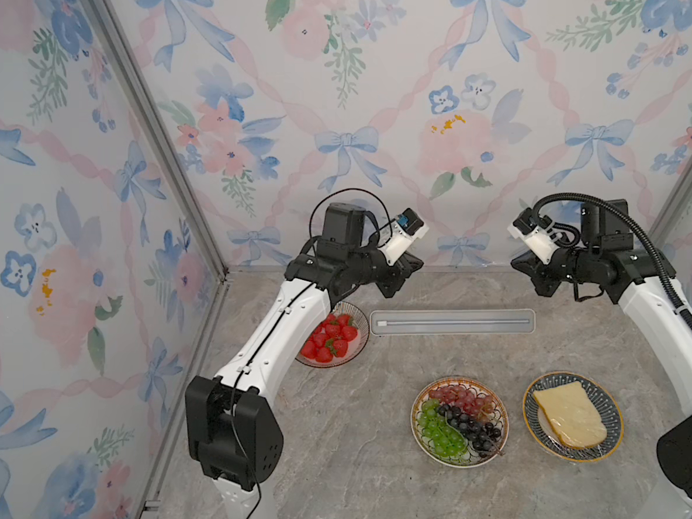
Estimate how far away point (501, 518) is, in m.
0.829
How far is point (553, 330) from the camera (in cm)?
110.8
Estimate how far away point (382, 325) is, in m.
0.930
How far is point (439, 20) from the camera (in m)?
0.807
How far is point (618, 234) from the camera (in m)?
0.633
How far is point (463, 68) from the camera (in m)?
0.865
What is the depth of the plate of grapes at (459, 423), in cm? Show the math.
Real size ≈ 21.0 cm
Edge pixels: (409, 423), (509, 423)
Size in the image = 509 - 409 = 100 px
Focal length ≈ 440 px
Distance = focal length × real size / size in the image = 440 × 21.0 / 100 = 92.4 cm
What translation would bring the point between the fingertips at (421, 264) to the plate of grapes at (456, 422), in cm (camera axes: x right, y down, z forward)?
7.5, 31.7, 7.1
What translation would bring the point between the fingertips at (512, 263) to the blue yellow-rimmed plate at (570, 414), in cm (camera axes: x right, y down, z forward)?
14.3, 30.6, 8.4
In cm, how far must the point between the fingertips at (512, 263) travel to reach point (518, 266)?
1.7
